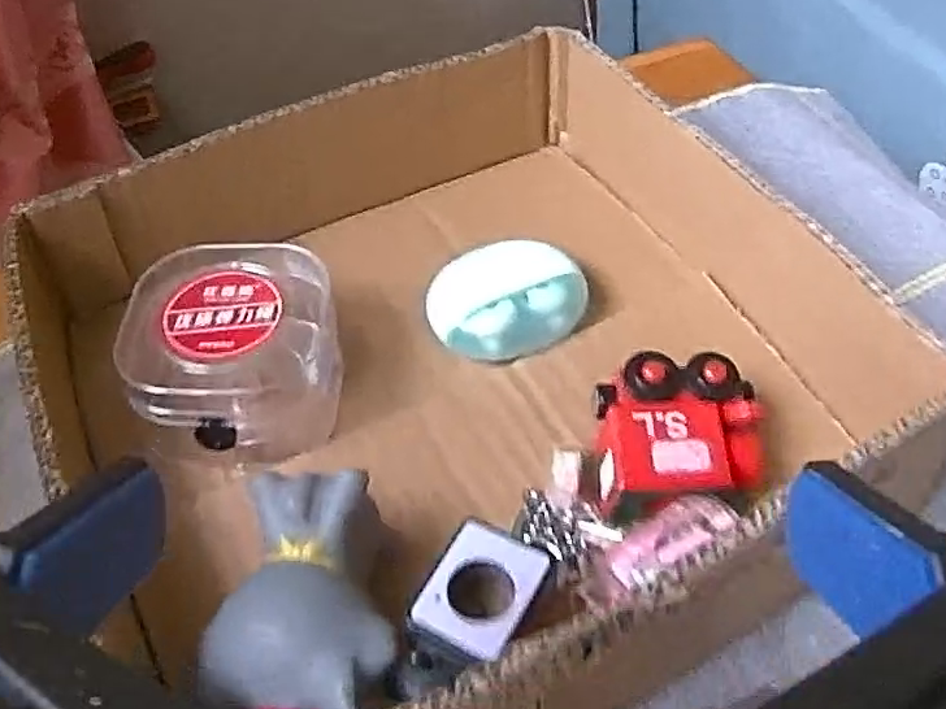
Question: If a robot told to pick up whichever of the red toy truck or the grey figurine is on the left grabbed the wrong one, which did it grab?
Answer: The red toy truck.

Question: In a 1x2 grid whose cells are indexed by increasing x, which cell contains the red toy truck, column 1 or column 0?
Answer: Column 1.

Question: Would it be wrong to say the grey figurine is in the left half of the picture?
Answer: No.

